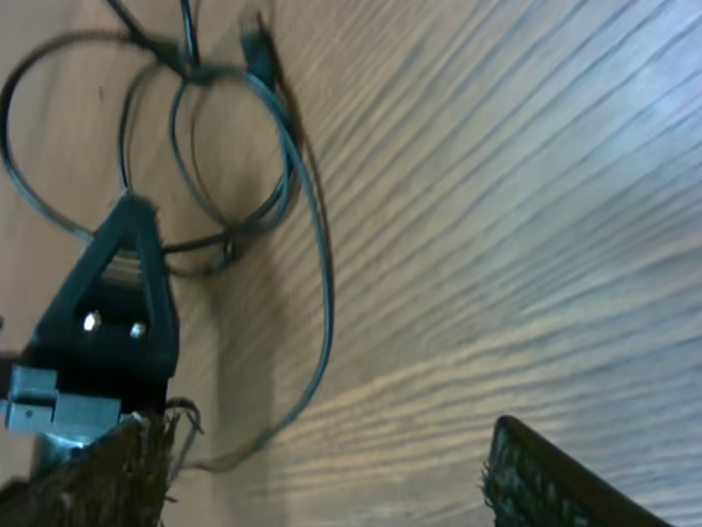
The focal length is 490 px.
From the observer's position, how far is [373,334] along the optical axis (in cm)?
25.8

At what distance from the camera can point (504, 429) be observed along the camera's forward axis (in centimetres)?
9.1

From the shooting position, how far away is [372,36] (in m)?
0.22

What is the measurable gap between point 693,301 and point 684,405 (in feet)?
0.13

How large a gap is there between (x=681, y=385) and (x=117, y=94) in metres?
0.40

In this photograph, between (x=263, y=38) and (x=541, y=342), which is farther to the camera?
(x=263, y=38)

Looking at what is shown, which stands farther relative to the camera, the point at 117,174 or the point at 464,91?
the point at 117,174

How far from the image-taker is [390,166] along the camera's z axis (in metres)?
0.23

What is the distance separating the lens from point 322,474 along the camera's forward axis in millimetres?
312

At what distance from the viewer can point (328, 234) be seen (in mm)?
263

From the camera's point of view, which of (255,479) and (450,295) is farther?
(255,479)

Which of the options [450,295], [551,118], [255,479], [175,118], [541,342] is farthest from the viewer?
[255,479]

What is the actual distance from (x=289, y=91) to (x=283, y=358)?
0.16 m

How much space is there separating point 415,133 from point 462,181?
3.1cm

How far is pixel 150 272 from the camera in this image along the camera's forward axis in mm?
235

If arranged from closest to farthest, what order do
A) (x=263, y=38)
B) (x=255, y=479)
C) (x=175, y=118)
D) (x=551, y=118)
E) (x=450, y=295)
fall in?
(x=551, y=118)
(x=450, y=295)
(x=263, y=38)
(x=175, y=118)
(x=255, y=479)

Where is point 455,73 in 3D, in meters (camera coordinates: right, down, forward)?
(0.042, -0.077, 0.198)

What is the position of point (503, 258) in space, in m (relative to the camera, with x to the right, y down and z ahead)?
(0.063, -0.002, 0.204)

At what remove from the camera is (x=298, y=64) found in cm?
24.9

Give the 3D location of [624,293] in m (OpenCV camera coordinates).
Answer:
(0.098, 0.011, 0.178)

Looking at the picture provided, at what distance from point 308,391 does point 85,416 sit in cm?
12.9

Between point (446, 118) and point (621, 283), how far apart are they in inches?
3.65

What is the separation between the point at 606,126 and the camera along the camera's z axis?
16.9cm
